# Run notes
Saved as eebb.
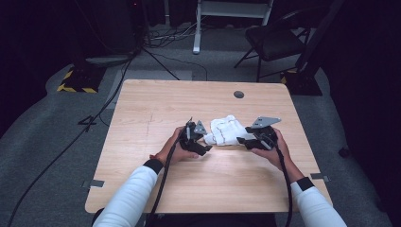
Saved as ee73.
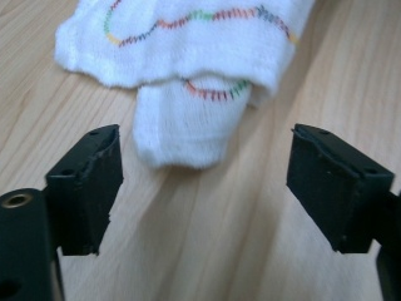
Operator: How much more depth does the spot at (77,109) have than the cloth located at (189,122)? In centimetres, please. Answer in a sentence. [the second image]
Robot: With the cloth located at (189,122) set to zero depth, the spot at (77,109) sits at 2.8 centimetres.
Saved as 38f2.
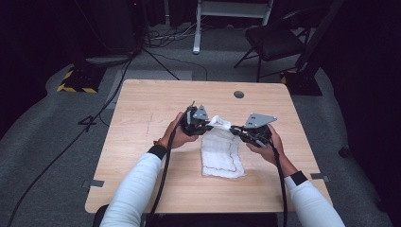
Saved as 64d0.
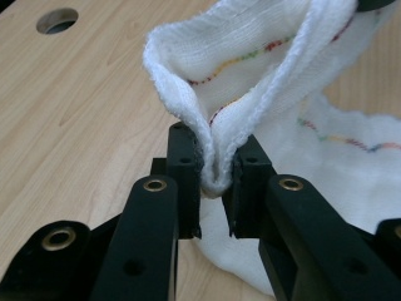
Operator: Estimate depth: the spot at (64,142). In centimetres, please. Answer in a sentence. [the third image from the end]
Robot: Judging by eye, the spot at (64,142) is 13.2 centimetres from the camera.
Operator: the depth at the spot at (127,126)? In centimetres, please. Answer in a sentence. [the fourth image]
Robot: The spot at (127,126) has a depth from the camera of 21.5 centimetres.
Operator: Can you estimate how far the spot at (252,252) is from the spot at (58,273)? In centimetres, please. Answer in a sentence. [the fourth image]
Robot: Measured point to point, the spot at (58,273) and the spot at (252,252) are 12.4 centimetres apart.
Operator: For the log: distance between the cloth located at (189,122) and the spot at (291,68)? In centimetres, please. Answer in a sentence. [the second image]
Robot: A string stretched from the cloth located at (189,122) to the spot at (291,68) would measure 7.4 centimetres.
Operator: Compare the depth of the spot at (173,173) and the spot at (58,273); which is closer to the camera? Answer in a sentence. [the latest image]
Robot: Between the spot at (173,173) and the spot at (58,273), the one closer to the camera is the spot at (58,273).
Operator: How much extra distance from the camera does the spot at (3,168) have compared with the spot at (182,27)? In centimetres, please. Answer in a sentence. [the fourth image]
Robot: The difference in camera distance, the spot at (3,168) minus the spot at (182,27), is 9.9 centimetres.
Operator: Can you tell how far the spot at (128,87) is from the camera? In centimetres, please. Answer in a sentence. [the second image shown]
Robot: Judging by eye, the spot at (128,87) is 14.5 centimetres from the camera.
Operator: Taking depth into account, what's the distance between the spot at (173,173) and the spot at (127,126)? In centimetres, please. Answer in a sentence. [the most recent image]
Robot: Measured point to point, the spot at (173,173) and the spot at (127,126) are 14.4 centimetres apart.
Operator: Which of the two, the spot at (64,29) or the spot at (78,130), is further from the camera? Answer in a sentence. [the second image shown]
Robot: Of the spot at (64,29) and the spot at (78,130), the more remote from the camera is the spot at (64,29).
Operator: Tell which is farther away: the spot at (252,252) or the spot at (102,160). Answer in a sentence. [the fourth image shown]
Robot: Between the spot at (252,252) and the spot at (102,160), the greater distance from the camera belongs to the spot at (102,160).
